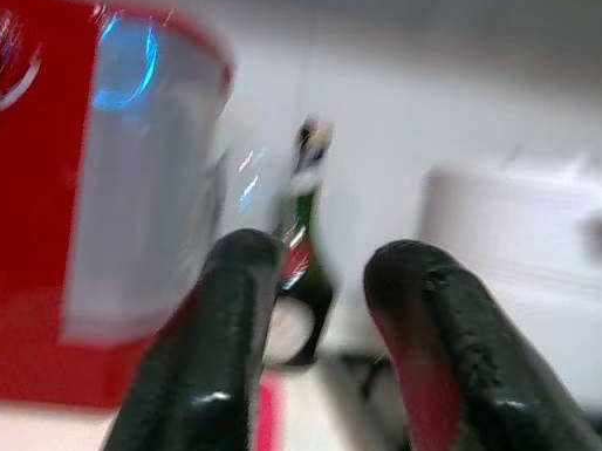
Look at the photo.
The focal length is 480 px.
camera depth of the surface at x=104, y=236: 30.7 cm
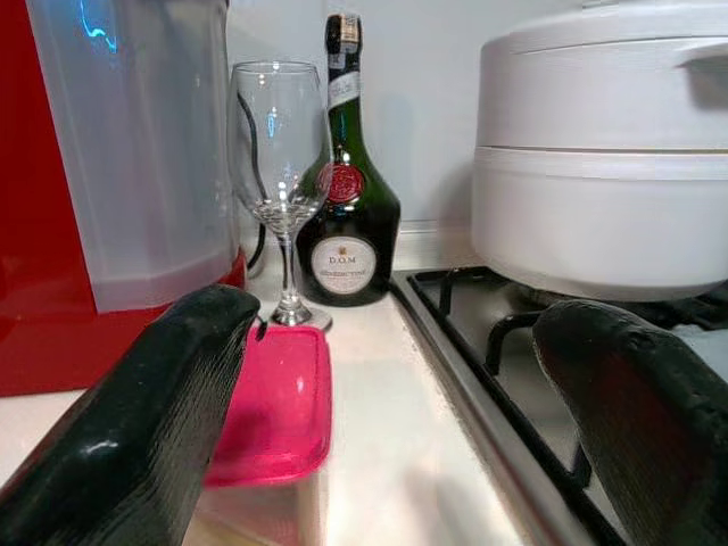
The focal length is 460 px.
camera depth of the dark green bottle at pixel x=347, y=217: 38.0 cm
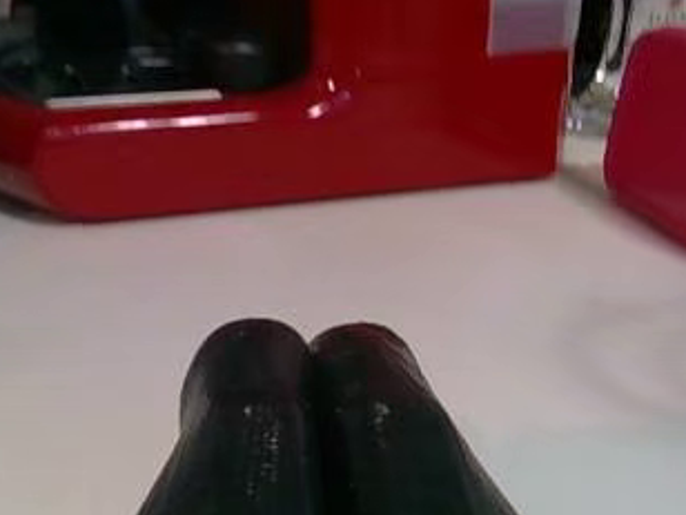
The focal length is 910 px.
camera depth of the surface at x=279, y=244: 30.6 cm
